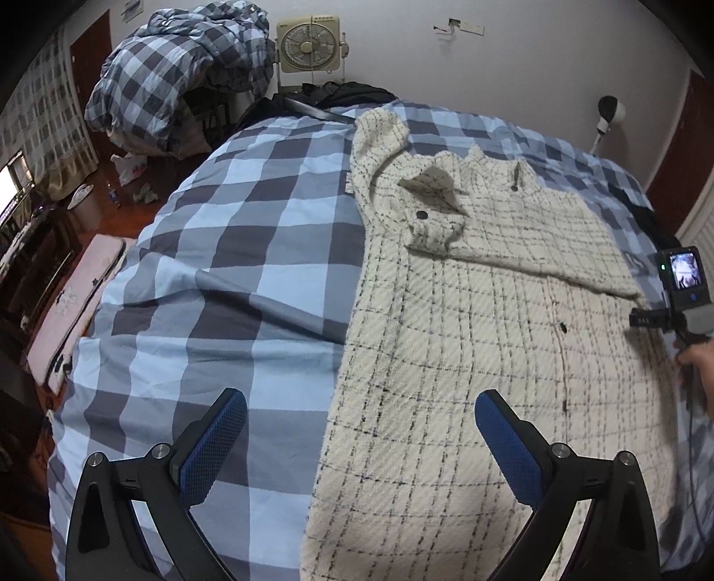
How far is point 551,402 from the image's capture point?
0.210 metres

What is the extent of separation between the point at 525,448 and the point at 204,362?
10.11 inches

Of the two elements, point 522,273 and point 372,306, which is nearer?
point 372,306

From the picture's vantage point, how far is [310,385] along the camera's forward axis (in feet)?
0.743

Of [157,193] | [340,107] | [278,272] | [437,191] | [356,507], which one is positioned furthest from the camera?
[157,193]

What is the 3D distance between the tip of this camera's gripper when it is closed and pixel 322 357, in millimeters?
110

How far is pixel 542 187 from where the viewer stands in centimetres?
44.3

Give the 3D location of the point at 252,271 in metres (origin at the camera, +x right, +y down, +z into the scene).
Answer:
(-0.123, -0.042, 0.290)

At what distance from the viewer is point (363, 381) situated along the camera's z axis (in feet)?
0.679

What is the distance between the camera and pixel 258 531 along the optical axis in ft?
0.504

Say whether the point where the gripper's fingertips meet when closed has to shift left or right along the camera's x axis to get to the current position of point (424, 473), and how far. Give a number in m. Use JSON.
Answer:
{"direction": "right", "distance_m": 0.048}

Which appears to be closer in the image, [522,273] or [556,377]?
[556,377]

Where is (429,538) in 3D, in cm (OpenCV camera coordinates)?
(5.2, 17.7, 15.2)

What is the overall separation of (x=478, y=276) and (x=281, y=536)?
32.4 cm

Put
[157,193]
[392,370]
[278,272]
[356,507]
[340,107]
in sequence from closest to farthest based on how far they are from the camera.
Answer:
[356,507], [392,370], [278,272], [340,107], [157,193]

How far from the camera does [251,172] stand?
1.381ft

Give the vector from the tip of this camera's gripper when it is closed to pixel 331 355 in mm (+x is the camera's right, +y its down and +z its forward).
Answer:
(-26, 6, 104)

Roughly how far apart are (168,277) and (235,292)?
105mm

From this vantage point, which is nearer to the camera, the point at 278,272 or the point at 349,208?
the point at 278,272

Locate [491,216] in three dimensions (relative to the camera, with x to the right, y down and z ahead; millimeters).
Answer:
(181, -128, 340)

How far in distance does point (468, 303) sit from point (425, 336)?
2.77 inches

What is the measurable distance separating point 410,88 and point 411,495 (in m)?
1.936

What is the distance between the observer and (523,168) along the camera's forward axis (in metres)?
0.423

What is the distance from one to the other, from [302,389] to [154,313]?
0.205 meters

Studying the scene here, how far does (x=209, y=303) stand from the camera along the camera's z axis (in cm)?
26.3

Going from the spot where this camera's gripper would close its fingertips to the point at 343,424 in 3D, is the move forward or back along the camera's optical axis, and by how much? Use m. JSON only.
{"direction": "forward", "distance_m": 0.063}

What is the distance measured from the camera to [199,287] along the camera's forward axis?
25.6 cm
